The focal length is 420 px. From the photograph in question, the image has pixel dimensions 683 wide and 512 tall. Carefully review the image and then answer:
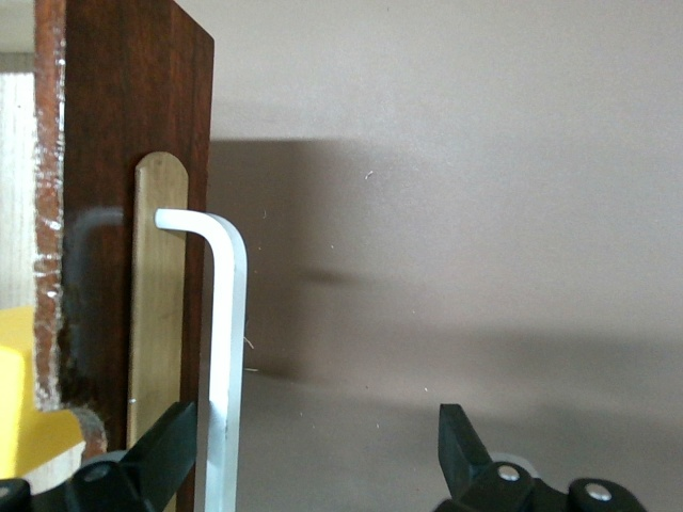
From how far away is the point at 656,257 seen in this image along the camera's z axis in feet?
0.799

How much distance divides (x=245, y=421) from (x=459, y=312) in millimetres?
180

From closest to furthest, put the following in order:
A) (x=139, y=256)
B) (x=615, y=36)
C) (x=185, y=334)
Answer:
(x=139, y=256) < (x=185, y=334) < (x=615, y=36)

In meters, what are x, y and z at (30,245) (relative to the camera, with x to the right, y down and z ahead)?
(-0.173, -0.008, 0.226)

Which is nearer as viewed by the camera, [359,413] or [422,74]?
[422,74]

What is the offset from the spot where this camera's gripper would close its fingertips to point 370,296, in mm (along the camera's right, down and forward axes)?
(28, -38, 122)

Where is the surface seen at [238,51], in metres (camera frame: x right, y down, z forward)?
(-0.077, -0.152, 0.300)

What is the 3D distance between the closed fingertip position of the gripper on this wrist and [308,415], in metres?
0.147

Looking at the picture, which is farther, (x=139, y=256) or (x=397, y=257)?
(x=397, y=257)

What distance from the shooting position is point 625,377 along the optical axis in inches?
9.87

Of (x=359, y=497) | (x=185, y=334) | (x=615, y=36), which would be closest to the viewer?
(x=185, y=334)

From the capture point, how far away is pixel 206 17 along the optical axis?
0.304m

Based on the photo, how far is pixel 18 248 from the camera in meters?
0.227

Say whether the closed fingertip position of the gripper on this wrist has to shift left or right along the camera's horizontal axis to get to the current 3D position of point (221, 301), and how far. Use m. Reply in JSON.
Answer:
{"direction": "left", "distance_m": 0.034}

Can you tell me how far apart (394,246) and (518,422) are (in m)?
0.140

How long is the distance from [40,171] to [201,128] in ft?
0.244

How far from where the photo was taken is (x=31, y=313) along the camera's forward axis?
18.2cm

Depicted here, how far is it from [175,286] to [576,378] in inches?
9.47

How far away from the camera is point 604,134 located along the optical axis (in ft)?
0.810

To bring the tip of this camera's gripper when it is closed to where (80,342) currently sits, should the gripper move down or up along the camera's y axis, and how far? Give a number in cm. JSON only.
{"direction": "up", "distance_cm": 3.7}

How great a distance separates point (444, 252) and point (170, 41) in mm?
192

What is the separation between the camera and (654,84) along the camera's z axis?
240mm

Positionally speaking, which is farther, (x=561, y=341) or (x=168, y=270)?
(x=561, y=341)

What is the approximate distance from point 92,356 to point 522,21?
289mm

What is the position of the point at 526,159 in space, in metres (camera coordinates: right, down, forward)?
(0.114, -0.063, 0.258)

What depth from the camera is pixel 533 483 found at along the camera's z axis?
100 millimetres

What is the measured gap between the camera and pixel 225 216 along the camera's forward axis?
0.309 meters
